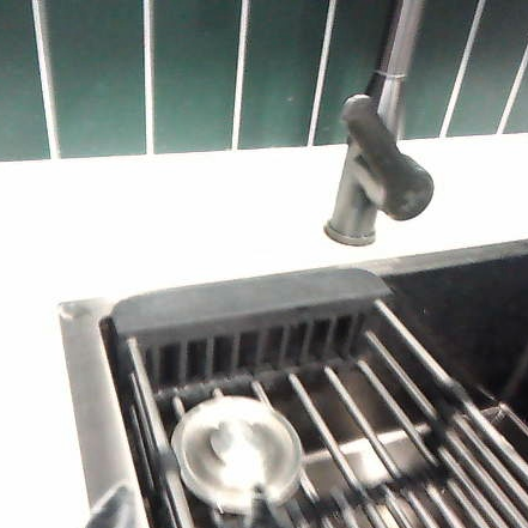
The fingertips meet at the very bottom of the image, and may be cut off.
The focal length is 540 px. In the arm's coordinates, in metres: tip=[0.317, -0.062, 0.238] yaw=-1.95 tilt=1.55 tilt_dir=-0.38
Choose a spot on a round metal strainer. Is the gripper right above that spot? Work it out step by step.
Round metal strainer: at (237, 453)
Where the gripper would land: below the image
Offset right in the image ≈ 0.009 m
Offset up in the image ≈ 0.185 m
Image right, in the arm's axes = (cos(yaw), sin(yaw)) = (cos(-1.95), sin(-1.95)) = (-0.370, -0.929)
Image up, in the arm's axes = (-sin(yaw), cos(yaw)) = (0.929, -0.370)
Move = offset right * image right + offset up * image up = 0.009 * (-0.370, -0.929) + 0.185 * (0.929, -0.370) = (0.169, -0.077) m
Target = tip + move = (0.317, -0.062) + (0.169, -0.077) = (0.486, -0.139) m
Length of the move = sqrt(0.169^2 + (-0.077)^2) = 0.186 m
Lined up (within 0.02 m)? 0.186 >= 0.02, so no
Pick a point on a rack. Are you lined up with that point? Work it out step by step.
Rack: at (366, 443)
Where the gripper would land: below the image
Offset right in the image ≈ 0.104 m
Offset up in the image ≈ 0.226 m
Image right, in the arm's axes = (cos(yaw), sin(yaw)) = (cos(-1.95), sin(-1.95)) = (-0.370, -0.929)
Image up, in the arm's axes = (-sin(yaw), cos(yaw)) = (0.929, -0.370)
Move = offset right * image right + offset up * image up = 0.104 * (-0.370, -0.929) + 0.226 * (0.929, -0.370) = (0.171, -0.180) m
Target = tip + move = (0.317, -0.062) + (0.171, -0.180) = (0.488, -0.242) m
Length of the move = sqrt(0.171^2 + (-0.180)^2) = 0.248 m
Lined up (within 0.02 m)? 0.248 >= 0.02, so no
